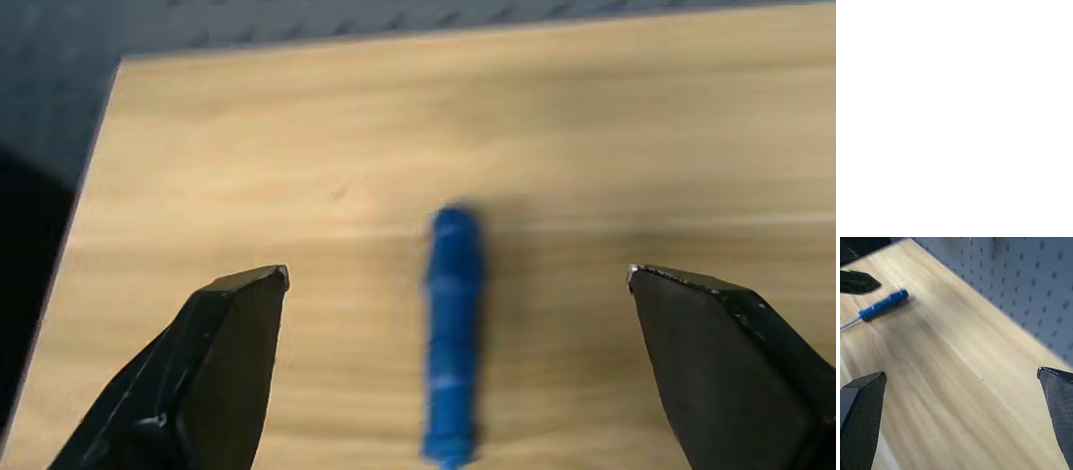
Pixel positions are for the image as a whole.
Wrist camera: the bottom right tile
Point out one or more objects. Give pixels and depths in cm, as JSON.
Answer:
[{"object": "screwdriver", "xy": [883, 305], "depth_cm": 40.5}]

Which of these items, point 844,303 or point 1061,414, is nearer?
point 1061,414

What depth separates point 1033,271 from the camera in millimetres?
294

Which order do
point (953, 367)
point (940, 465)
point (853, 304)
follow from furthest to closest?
point (853, 304), point (953, 367), point (940, 465)

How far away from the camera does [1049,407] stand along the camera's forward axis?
0.101m

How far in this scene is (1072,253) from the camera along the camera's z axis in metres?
0.241

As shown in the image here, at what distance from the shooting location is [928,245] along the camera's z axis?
488 millimetres

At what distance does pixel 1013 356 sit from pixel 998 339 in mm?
34

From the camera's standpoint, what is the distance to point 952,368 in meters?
0.339

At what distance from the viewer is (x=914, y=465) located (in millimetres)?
269

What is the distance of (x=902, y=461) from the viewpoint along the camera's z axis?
27.3 centimetres

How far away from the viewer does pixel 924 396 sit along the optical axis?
0.316m

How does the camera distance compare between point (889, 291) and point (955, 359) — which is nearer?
point (955, 359)

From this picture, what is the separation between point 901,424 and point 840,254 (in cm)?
21.5

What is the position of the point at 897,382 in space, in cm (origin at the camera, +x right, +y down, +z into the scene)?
(-7.7, 3.8, 33.1)

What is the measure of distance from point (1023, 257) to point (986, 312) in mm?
115

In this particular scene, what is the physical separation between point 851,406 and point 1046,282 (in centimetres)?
26.7

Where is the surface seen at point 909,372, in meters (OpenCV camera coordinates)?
(-0.063, 0.026, 0.339)
